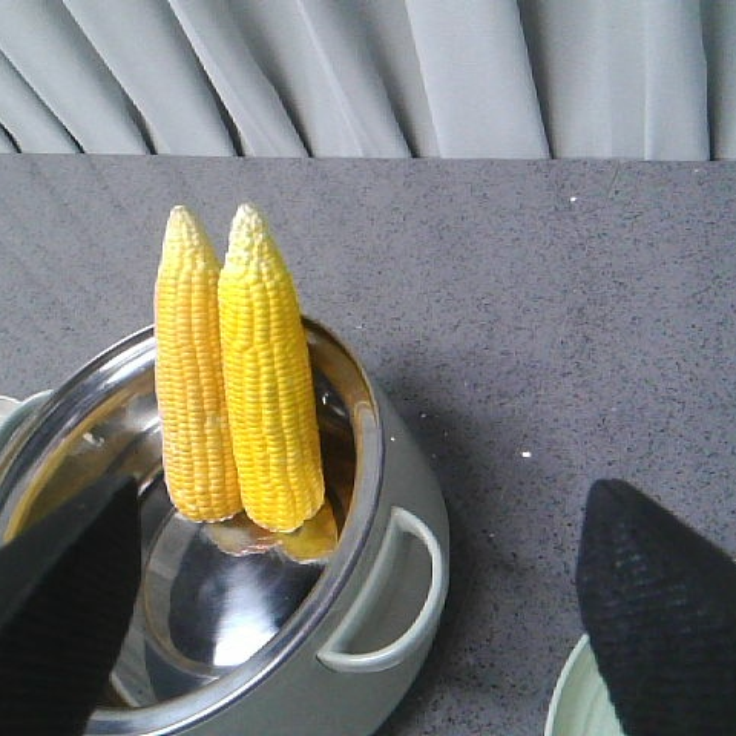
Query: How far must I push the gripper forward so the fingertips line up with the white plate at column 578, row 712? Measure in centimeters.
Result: 17.0 centimeters.
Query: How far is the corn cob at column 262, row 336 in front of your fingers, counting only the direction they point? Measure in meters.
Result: 0.249 meters.
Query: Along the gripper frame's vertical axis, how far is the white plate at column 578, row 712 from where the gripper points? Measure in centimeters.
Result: Down by 22.1 centimeters.
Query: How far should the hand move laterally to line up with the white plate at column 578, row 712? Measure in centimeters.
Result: Right by 10.2 centimeters.
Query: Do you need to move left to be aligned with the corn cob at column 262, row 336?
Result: Yes.
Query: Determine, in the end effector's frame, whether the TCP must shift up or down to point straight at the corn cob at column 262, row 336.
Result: Down.
